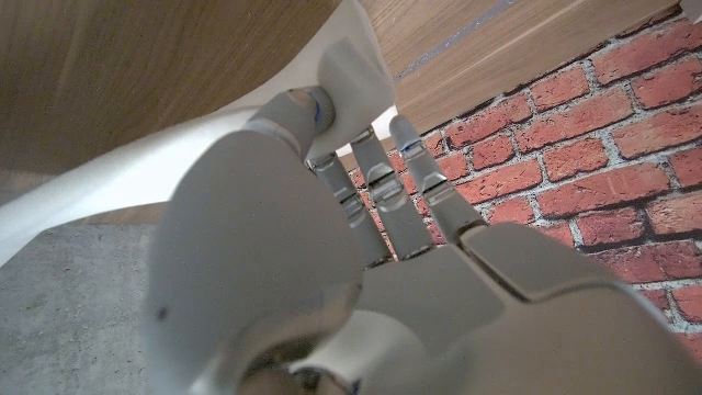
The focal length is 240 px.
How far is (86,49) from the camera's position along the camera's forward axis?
10.65 inches

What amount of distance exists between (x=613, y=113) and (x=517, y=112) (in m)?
0.154

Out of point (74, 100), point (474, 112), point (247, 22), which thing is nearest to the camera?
point (247, 22)

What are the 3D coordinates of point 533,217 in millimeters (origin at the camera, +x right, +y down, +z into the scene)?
(405, 27, 526)

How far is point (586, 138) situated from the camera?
48.7cm

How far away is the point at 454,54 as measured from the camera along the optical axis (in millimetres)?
412

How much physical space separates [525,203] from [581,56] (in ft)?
0.946

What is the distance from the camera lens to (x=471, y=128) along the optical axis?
1.986 feet

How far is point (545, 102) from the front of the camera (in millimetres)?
523

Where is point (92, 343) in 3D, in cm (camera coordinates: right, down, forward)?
(-67.2, 34.1, 64.8)

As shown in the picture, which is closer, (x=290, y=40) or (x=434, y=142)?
(x=290, y=40)

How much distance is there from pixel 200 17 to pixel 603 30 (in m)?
0.657

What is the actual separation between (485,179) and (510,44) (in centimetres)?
26.1

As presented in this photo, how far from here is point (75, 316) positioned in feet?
2.086

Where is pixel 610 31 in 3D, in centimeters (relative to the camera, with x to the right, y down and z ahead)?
(48.5, -29.2, 44.7)

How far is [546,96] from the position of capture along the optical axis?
523 millimetres

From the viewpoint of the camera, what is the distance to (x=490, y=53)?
431mm

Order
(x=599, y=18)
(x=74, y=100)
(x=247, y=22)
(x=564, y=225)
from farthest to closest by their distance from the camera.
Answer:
(x=564, y=225)
(x=599, y=18)
(x=74, y=100)
(x=247, y=22)

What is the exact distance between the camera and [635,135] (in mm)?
449

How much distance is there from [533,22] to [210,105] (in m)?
0.527

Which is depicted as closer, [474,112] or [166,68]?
[166,68]

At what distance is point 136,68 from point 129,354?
0.767 meters

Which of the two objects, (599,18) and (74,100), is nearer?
(74,100)
